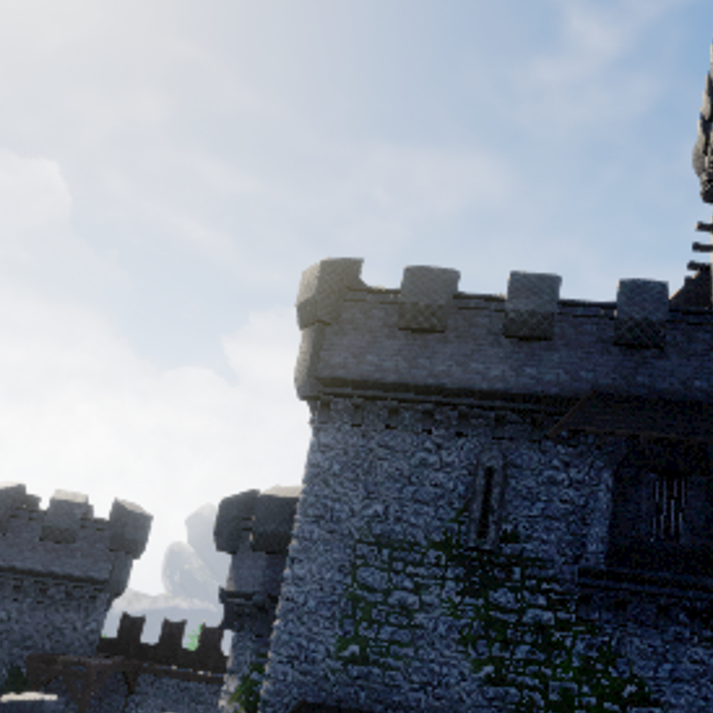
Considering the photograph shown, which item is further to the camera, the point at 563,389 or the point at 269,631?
the point at 269,631

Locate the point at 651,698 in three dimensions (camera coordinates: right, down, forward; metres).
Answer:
(7.14, 8.28, 18.89)

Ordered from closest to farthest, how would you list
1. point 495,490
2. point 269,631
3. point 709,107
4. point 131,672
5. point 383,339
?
point 495,490 < point 383,339 < point 269,631 < point 709,107 < point 131,672

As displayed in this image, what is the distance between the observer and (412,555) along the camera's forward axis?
857 inches

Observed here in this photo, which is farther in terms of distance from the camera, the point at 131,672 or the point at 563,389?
the point at 131,672

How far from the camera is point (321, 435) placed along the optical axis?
23698mm

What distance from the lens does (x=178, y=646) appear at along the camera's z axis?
3931cm

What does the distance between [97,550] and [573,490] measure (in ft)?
81.5

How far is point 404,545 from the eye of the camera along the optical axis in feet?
71.9

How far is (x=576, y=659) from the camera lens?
19.7 meters

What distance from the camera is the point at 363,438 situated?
23277 millimetres

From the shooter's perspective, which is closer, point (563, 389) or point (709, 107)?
point (563, 389)

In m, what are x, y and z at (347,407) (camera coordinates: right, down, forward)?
(-0.10, 1.48, 23.73)

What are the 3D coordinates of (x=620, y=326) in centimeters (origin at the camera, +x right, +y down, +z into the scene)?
(710, -77, 2138)

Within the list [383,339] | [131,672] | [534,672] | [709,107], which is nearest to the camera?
[534,672]

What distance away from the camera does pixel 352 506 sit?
2271cm

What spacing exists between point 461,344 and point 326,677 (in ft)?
30.9

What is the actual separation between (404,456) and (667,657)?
335 inches

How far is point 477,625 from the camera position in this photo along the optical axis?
20672 millimetres

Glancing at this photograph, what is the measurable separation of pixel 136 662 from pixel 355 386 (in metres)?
21.2

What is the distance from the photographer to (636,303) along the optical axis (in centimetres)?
2138

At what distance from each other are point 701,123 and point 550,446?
23.0 meters

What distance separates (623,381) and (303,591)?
33.3ft
